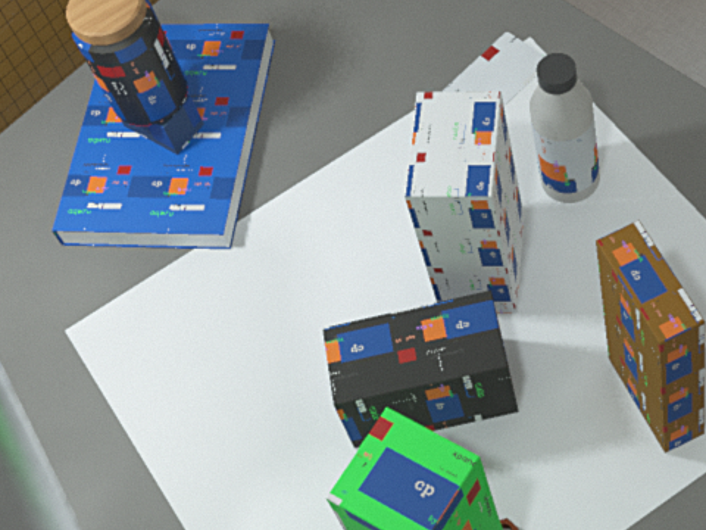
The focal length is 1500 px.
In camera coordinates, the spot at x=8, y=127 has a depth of 1.44 m.
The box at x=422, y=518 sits 0.90 m from the camera.
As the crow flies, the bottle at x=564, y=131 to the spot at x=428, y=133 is 0.13 m.
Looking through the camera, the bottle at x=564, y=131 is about 1.15 m away.
